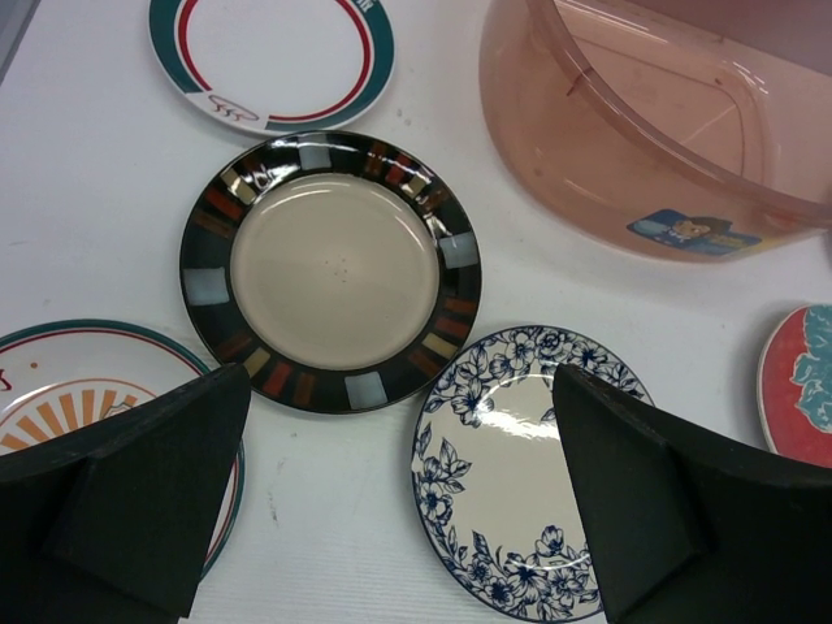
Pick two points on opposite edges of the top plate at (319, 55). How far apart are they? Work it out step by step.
Actual size: about 18.7 cm
Opposite edges: (164, 67), (391, 67)
Apparent size = 391 - 164 = 227 px
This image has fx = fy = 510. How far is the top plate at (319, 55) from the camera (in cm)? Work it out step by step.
Depth = focal length * actual size / apparent size = 510 * 18.7 / 227 = 42.0 cm
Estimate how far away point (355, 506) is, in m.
0.356
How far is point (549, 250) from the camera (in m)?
0.455
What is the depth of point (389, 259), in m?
0.412
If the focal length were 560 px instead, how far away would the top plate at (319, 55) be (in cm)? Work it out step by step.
Depth = focal length * actual size / apparent size = 560 * 18.7 / 227 = 46.1 cm
